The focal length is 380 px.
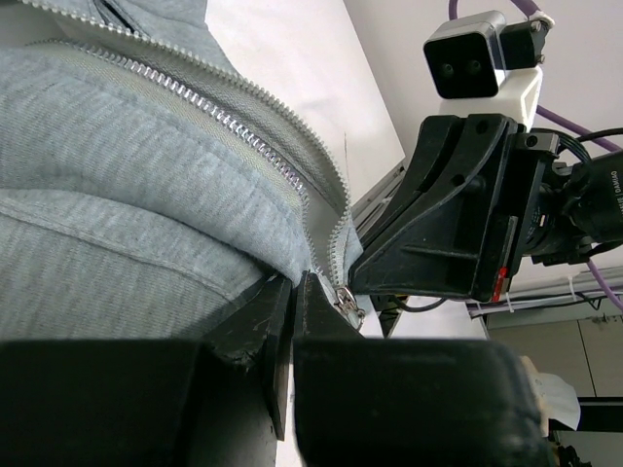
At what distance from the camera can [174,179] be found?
0.383 ft

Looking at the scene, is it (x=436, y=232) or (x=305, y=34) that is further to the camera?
(x=305, y=34)

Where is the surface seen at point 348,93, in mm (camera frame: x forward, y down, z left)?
(553, -208, -53)

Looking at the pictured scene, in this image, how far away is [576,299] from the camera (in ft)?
2.134

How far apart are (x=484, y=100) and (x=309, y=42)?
33.0cm

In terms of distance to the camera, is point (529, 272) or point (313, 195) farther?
point (529, 272)

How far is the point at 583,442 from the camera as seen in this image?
9.459 ft

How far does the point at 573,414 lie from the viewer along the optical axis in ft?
2.394

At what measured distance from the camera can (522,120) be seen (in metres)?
0.215

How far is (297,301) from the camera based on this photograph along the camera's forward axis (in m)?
0.111

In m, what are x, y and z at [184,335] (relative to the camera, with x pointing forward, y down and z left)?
(0.110, 0.028, 0.037)

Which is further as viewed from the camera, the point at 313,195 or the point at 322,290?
the point at 313,195

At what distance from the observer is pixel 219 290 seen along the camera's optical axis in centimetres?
11.9

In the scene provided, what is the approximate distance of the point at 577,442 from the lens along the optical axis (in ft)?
9.537

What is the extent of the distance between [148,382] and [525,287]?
2.557 ft

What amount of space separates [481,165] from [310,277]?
124mm

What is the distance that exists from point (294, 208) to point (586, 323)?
3.620m
